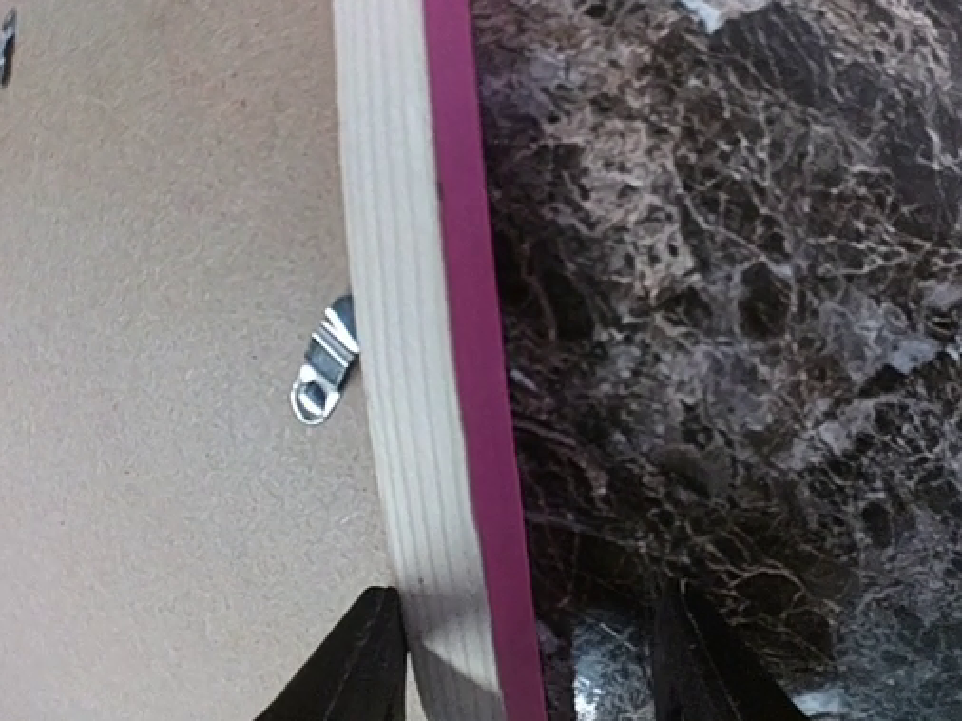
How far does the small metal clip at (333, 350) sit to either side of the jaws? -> Maybe 3.3 centimetres left.
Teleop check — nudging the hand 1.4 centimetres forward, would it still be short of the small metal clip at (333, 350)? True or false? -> True.
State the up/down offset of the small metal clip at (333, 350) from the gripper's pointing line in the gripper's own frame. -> About 3.2 centimetres up.
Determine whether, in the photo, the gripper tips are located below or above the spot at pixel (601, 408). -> In the photo, the gripper tips are below the spot at pixel (601, 408).
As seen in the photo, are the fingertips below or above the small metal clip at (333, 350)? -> In the photo, the fingertips are below the small metal clip at (333, 350).
